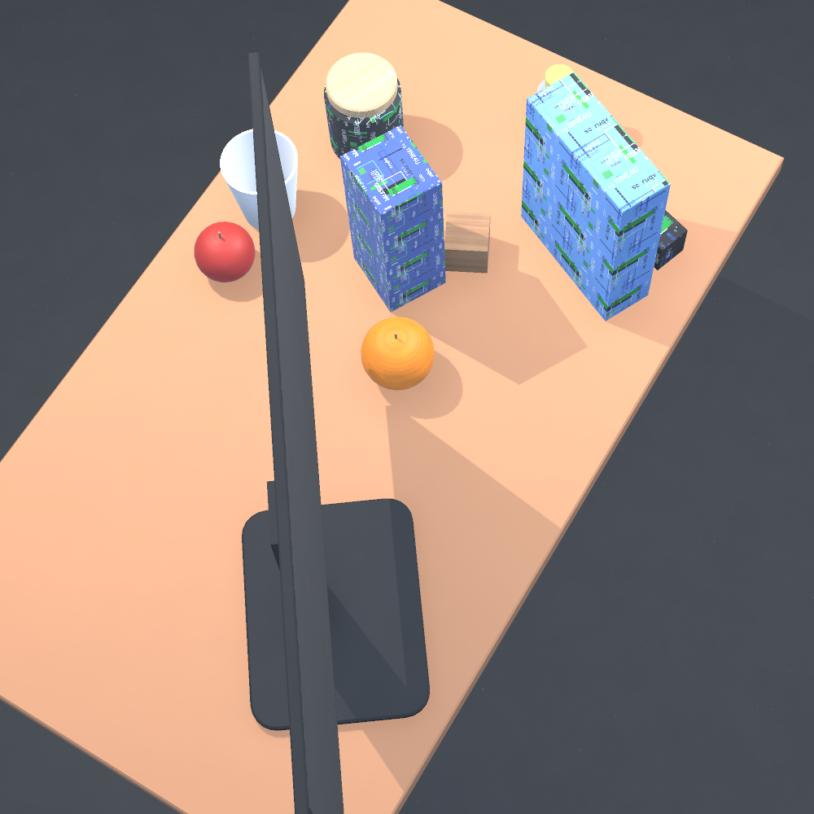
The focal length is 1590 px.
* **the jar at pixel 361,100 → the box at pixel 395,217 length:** 0.20 m
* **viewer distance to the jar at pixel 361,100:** 1.66 m
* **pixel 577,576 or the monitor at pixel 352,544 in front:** the monitor at pixel 352,544
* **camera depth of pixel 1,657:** 1.54 m
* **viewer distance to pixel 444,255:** 1.67 m
